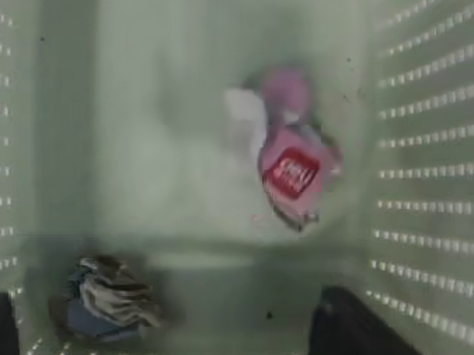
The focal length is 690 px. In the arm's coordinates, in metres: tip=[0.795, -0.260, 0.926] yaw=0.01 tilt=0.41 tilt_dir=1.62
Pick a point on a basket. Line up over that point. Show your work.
Basket: pixel (82, 3)
Going straight down, the gripper lands at: (159, 229)
Gap right in the picture ≈ -0.028 m
Gap up in the picture ≈ 0.084 m
Picture right, in the arm's axes = (cos(yaw), sin(yaw)) = (cos(0.01), sin(0.01)) = (1.000, 0.010)
Picture up, in the arm's axes = (-sin(yaw), cos(yaw)) = (-0.010, 1.000)
Move = gap right × picture right + gap up × picture up = -0.028 × (1.000, 0.010) + 0.084 × (-0.010, 1.000) = (-0.029, 0.084) m
Target = tip + move = (0.795, -0.260) + (-0.029, 0.084) = (0.766, -0.176) m
Distance to move = √((-0.029)² + 0.084²) = 0.089 m
Lined up already (within 0.02 m)? 0.089 ≥ 0.02, so no
